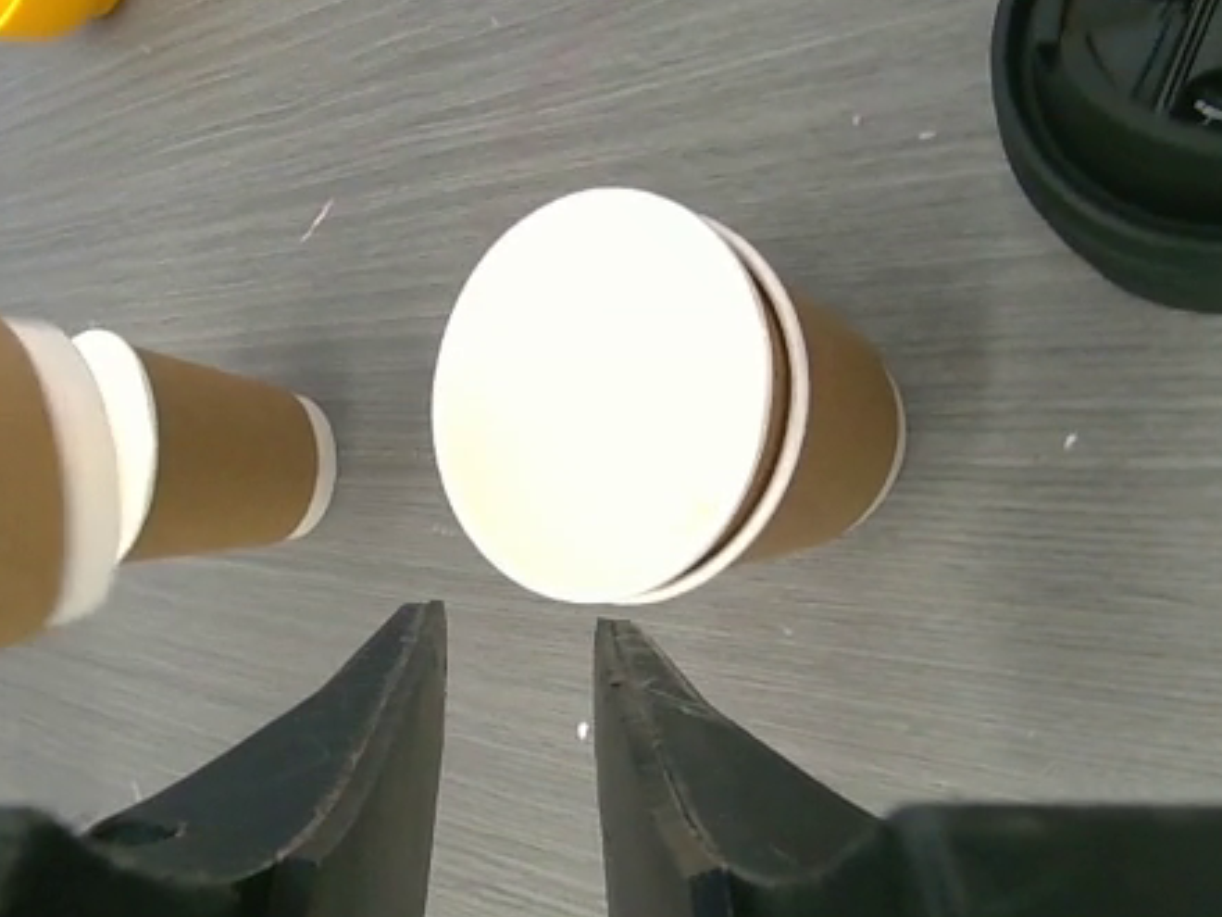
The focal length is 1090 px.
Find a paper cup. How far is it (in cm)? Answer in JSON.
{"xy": [243, 459], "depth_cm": 39.9}
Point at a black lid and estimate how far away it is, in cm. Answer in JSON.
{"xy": [1206, 40], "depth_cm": 19.2}
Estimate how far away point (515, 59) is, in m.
0.386
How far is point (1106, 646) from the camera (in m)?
0.259
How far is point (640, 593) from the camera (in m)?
0.221
